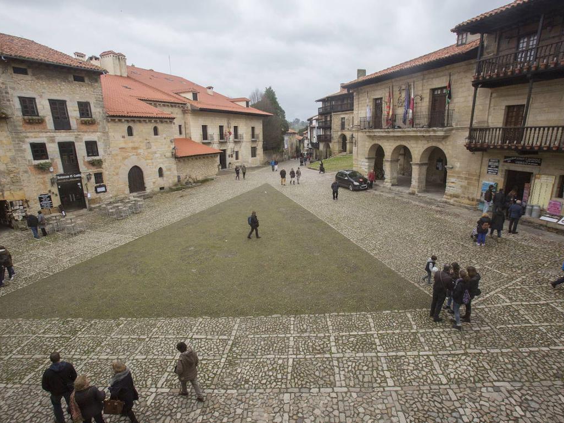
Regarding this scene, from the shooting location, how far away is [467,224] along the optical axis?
15.6 m

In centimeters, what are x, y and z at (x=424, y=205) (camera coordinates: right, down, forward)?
(949, -38, 1968)

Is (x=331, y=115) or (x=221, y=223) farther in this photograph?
(x=331, y=115)

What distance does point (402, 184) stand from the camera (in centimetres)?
2638

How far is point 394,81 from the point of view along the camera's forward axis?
23411 millimetres

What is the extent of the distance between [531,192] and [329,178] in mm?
18891

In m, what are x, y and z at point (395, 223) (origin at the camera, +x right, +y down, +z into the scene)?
(6.25, 0.66, 16.35)

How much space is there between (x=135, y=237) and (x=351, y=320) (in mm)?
12413

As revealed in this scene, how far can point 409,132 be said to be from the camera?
2179cm

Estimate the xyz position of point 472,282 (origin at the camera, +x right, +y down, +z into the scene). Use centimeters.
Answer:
(479, 179, 739)

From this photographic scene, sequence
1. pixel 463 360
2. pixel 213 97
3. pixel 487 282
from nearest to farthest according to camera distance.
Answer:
pixel 463 360 → pixel 487 282 → pixel 213 97

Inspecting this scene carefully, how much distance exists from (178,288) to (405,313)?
24.4 ft

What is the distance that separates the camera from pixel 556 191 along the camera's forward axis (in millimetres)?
13988

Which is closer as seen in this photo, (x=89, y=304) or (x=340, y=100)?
(x=89, y=304)

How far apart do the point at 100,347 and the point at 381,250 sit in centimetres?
1041

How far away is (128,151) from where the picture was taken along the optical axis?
80.5 ft

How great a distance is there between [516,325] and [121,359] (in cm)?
999

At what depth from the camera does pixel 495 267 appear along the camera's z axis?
10777mm

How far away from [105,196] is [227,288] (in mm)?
17685

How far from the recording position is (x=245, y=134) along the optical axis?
1735 inches

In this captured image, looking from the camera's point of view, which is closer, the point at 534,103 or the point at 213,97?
the point at 534,103

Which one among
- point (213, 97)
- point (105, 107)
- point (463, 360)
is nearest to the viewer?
point (463, 360)

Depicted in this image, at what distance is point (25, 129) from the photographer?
18.8 meters
